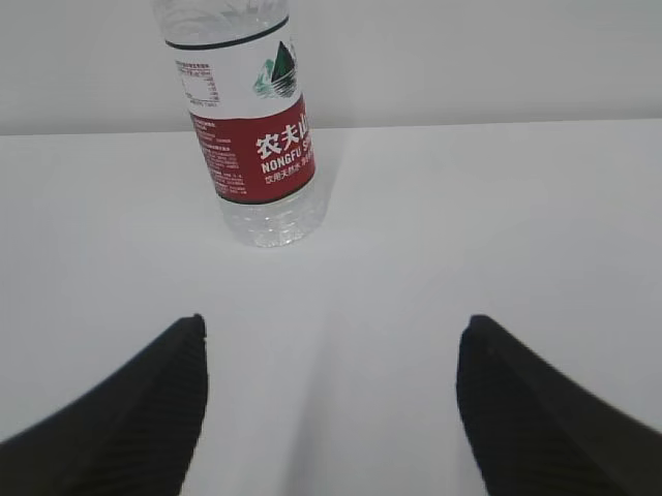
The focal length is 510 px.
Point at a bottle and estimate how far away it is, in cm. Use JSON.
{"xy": [233, 47], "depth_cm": 23.4}
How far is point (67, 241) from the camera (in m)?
0.339
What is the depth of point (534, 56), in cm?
36.7
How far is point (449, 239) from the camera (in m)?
0.291
